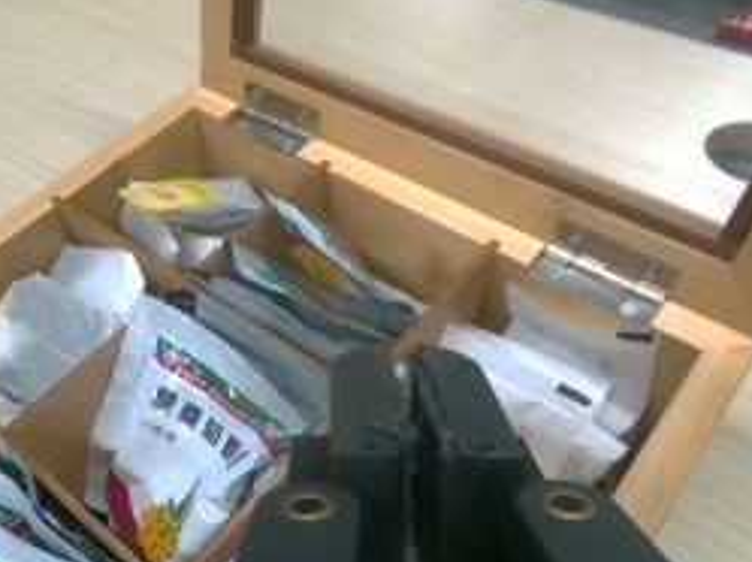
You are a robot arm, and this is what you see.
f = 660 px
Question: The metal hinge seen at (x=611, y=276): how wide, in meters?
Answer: roughly 0.020 m

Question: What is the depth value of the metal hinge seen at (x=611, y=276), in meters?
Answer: roughly 0.196 m

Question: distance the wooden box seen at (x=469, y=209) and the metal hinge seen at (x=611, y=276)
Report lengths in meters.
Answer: roughly 0.050 m

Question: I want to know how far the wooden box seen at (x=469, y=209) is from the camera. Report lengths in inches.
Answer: roughly 8.6 in

